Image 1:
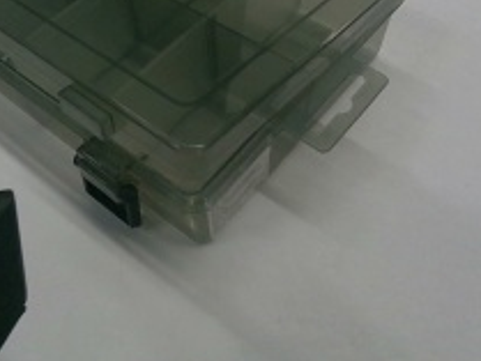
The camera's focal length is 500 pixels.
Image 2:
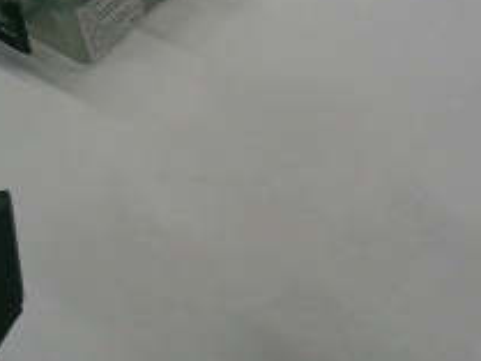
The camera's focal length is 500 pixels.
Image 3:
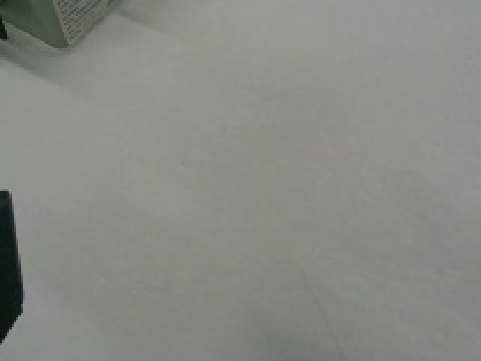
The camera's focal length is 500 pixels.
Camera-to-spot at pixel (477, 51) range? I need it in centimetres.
21.1 cm
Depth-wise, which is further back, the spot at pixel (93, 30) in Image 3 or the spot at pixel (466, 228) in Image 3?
the spot at pixel (93, 30) in Image 3
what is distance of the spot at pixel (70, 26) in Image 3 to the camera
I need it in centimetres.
19.9 cm
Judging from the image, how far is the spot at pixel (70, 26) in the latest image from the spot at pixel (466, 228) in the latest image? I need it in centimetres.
16.7 cm
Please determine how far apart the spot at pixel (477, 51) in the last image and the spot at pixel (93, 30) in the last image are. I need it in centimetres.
16.2 cm
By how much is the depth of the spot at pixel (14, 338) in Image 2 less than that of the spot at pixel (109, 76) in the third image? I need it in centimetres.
5.0 cm
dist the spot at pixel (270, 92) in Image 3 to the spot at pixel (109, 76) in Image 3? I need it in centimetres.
6.6 cm
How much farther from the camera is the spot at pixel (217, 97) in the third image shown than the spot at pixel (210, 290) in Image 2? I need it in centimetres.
3.5 cm
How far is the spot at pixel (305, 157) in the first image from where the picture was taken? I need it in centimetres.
20.7 cm
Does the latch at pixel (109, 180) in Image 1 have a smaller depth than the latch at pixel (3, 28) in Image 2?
yes
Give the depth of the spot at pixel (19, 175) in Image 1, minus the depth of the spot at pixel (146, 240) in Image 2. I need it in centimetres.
3.2 cm
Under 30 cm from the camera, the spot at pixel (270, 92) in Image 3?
yes
